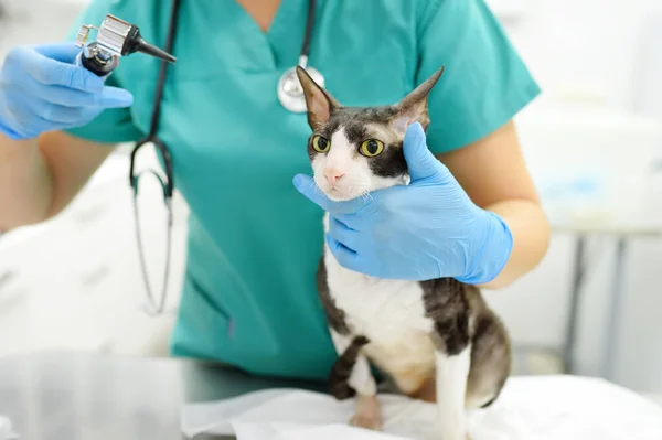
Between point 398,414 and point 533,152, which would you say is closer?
point 398,414

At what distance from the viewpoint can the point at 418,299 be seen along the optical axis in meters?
0.58

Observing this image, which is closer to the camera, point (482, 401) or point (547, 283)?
point (482, 401)

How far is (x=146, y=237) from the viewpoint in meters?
1.40

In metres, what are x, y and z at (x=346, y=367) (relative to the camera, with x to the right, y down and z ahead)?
(0.02, 0.17, 0.69)

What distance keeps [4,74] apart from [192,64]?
22 cm

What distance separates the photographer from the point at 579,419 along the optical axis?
683 mm

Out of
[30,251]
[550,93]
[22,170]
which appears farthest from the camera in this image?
[550,93]

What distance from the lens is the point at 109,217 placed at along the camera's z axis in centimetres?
163

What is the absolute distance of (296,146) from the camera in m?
0.72

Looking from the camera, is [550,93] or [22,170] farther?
[550,93]

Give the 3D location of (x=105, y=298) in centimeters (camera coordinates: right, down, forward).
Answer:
(-62, 22, 165)

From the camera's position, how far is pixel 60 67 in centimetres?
66

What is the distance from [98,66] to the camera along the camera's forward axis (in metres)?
0.64

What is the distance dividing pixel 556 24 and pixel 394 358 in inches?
66.7

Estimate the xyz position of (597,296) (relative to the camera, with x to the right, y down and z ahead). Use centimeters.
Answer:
(97, 28, 216)

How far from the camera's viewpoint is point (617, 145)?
165 cm

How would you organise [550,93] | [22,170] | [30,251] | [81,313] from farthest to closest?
1. [550,93]
2. [81,313]
3. [30,251]
4. [22,170]

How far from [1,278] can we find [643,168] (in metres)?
1.66

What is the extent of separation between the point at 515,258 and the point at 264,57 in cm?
40

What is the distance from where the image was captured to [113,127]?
2.80 ft

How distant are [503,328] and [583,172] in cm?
113

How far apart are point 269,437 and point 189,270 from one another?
1.18ft
